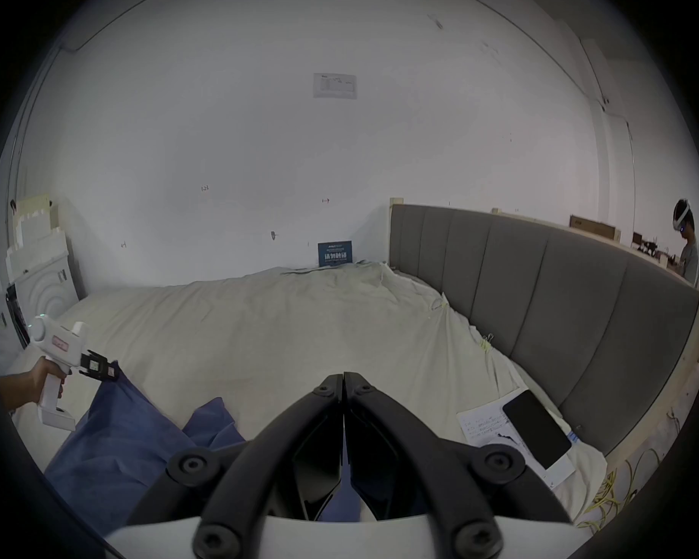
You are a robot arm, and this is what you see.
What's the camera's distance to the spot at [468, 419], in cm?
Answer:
around 27.5cm
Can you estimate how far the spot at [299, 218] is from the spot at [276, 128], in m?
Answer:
around 0.480m
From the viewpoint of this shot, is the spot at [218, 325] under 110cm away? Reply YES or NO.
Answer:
YES
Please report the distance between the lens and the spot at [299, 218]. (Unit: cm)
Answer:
around 102.7cm
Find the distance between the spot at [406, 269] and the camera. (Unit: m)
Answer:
around 0.871m
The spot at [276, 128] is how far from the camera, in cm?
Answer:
around 84.1cm
